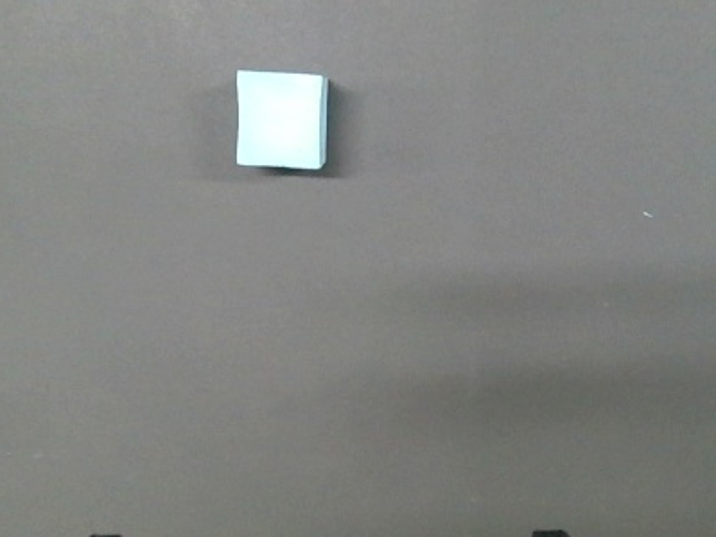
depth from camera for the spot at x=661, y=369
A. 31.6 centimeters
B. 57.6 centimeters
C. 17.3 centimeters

B

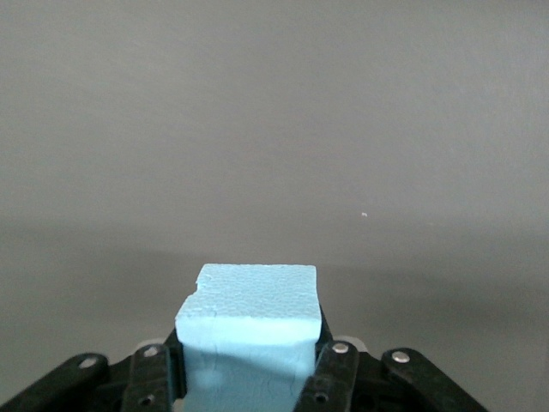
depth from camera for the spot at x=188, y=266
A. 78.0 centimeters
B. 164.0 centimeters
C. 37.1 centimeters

C

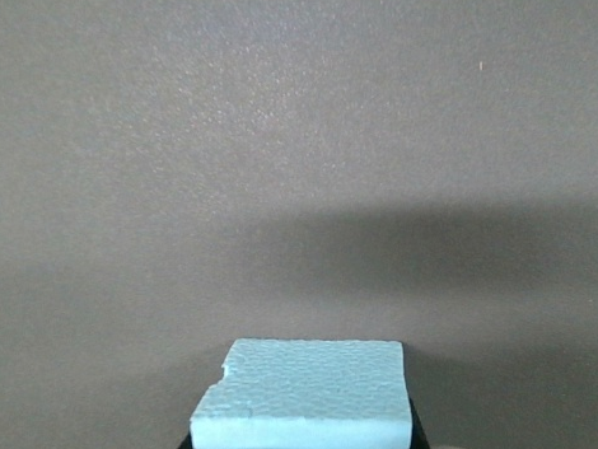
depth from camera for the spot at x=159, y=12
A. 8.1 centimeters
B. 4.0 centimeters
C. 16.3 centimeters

C

